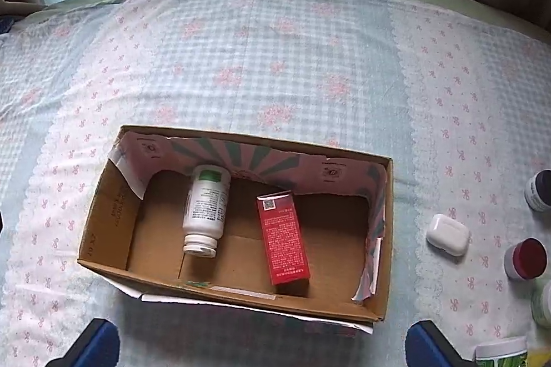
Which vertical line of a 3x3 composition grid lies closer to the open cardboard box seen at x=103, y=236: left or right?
left
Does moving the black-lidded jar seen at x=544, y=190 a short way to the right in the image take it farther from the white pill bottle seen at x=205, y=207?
yes
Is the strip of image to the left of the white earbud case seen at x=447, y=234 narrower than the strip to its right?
no
